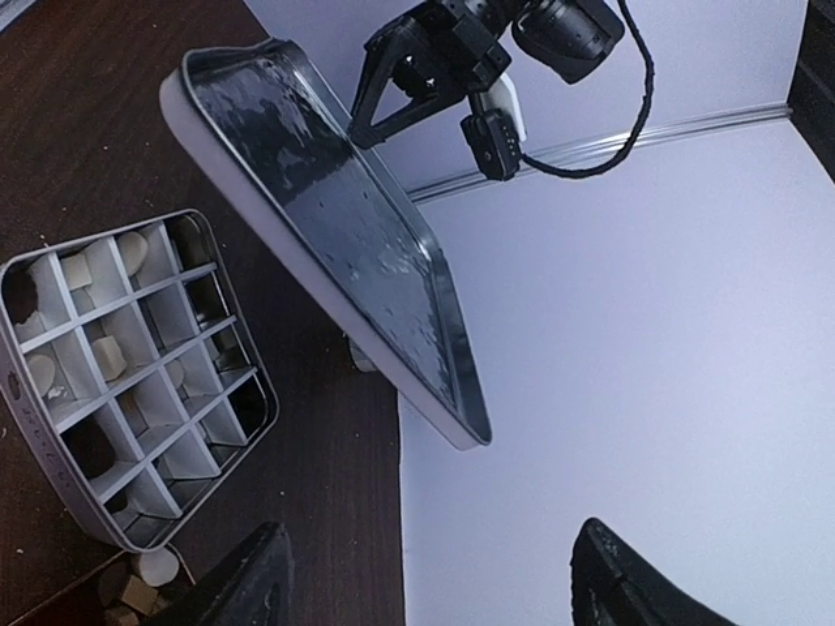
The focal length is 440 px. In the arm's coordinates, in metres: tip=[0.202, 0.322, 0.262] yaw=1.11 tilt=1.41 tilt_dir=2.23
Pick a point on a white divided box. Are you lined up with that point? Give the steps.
White divided box: pixel (166, 436)
Going straight down, the gripper lands at: (21, 508)
Error right in the image ≈ 0.061 m
Error up in the image ≈ 0.076 m
Image right, in the arm's axes = (cos(yaw), sin(yaw)) = (cos(1.11), sin(1.11)) = (0.445, 0.896)
Image up, in the arm's axes = (-sin(yaw), cos(yaw)) = (-0.896, 0.445)
Move = error right × image right + error up × image up = 0.061 × (0.445, 0.896) + 0.076 × (-0.896, 0.445) = (-0.041, 0.088) m
Goal = tip + move = (0.202, 0.322) + (-0.041, 0.088) = (0.161, 0.410) m
Distance to move = √((-0.041)² + 0.088²) = 0.097 m
Lined up (within 0.02 m)? 0.097 ≥ 0.02, so no
